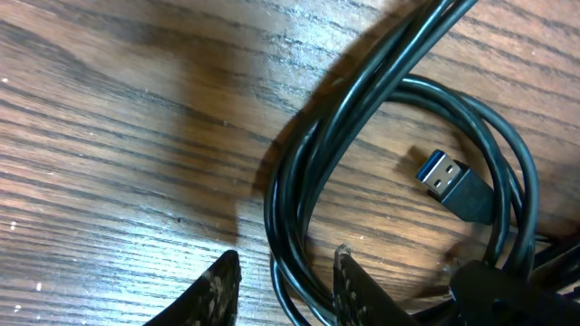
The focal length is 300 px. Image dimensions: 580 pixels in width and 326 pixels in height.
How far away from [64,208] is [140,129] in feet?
0.116

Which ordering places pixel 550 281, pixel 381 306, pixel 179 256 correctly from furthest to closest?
pixel 550 281
pixel 179 256
pixel 381 306

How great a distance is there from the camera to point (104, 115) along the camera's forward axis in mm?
85

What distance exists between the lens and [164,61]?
0.276ft

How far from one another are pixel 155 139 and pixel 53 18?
3.9 cm

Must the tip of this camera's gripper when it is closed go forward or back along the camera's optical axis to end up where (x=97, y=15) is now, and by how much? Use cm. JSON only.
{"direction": "back", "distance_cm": 1.8}

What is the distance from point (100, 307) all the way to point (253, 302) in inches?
2.14

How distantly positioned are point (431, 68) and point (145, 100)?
0.093 metres

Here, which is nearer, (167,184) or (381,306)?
(381,306)

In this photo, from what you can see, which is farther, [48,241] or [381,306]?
[48,241]

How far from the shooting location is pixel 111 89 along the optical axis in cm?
8.4

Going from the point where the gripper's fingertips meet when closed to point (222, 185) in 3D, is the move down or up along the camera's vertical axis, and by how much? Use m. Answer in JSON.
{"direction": "up", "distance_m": 0.027}

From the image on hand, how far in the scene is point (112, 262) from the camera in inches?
3.91

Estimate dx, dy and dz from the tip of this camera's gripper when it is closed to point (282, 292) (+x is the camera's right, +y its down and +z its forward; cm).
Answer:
(-0.2, 1.6, 1.8)

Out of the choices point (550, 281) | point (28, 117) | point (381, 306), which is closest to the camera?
point (381, 306)

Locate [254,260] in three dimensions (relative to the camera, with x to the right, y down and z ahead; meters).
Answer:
(-0.014, 0.036, 0.110)

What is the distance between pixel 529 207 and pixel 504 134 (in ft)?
0.094

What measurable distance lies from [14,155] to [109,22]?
0.047 metres

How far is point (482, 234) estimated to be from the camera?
0.420 ft

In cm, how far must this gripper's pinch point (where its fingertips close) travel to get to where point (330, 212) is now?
2.6

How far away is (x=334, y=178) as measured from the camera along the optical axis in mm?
106

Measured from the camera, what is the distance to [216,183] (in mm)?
98

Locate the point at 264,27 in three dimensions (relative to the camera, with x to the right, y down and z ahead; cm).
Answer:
(-0.8, -4.0, 8.6)

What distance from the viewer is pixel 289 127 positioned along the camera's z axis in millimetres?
97

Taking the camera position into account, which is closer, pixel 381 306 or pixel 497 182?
pixel 381 306

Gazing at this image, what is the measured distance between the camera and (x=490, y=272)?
0.364 ft

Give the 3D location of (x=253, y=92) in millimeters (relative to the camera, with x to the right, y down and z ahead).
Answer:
(-12, -22, 91)
